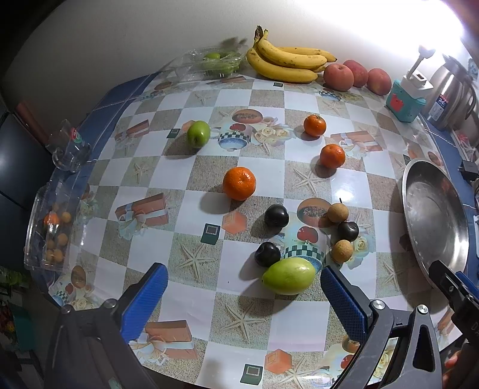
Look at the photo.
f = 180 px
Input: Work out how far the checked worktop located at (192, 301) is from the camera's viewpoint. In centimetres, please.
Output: 19.0 cm
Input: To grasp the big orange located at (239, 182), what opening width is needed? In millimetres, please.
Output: 40 mm
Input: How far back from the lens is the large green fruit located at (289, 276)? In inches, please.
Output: 6.4 in
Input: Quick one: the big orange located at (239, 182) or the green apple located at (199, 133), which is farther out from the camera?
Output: the green apple
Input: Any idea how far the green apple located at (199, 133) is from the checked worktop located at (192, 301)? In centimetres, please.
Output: 22.5 cm
